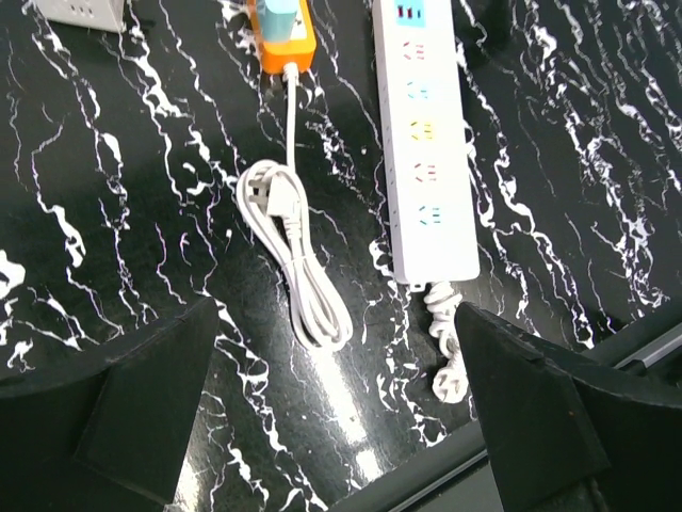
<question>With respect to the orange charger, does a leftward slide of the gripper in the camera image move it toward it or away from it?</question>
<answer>toward it</answer>
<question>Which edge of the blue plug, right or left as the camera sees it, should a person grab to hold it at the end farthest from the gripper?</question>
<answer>left</answer>
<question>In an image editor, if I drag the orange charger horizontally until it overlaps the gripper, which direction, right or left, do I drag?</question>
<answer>right</answer>
